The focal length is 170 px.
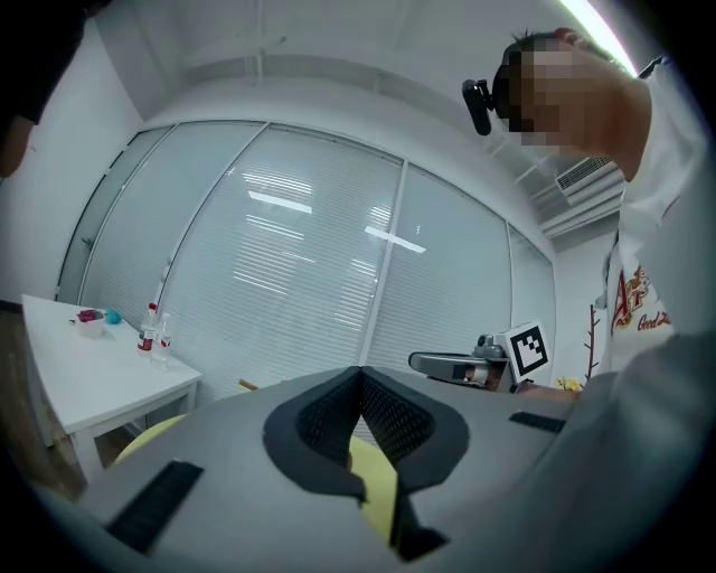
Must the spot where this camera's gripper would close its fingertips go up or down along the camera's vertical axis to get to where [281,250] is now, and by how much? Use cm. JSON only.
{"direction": "up", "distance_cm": 22.1}

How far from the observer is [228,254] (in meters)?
0.713

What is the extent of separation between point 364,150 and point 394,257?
0.845m

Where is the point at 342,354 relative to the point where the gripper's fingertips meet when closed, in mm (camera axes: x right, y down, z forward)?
(-75, 270, 637)

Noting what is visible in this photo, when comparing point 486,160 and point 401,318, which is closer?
point 401,318

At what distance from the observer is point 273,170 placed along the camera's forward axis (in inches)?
33.40

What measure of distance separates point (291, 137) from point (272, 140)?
136mm

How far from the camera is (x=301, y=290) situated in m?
0.762

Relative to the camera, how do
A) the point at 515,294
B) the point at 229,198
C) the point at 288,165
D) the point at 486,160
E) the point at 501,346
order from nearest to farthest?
the point at 501,346 < the point at 229,198 < the point at 288,165 < the point at 515,294 < the point at 486,160

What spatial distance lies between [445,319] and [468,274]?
356 mm

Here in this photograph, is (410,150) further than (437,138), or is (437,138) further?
(437,138)

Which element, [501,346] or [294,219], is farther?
[294,219]

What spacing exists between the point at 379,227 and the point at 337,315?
529mm

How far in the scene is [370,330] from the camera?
30.50 inches

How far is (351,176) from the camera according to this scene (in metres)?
0.951

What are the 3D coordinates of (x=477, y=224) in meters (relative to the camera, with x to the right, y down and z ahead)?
(0.928, -0.467, 1.111)

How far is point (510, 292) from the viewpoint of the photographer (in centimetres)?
106.0

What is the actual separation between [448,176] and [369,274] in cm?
111.8

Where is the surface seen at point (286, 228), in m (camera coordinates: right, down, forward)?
(-0.358, -0.283, 0.801)

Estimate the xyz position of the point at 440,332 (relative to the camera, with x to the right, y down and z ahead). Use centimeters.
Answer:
(45.7, 26.9, 86.1)

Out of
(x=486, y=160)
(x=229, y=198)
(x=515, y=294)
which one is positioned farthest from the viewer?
(x=486, y=160)

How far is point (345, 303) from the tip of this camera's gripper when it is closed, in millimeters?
688

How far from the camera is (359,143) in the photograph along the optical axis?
1011 mm

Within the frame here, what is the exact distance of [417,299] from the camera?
0.872 metres

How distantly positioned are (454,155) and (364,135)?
91.4 cm

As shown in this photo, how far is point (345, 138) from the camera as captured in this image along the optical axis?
98.7 cm

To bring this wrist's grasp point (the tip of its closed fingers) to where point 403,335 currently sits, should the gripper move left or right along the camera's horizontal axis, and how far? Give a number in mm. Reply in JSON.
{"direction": "right", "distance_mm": 223}
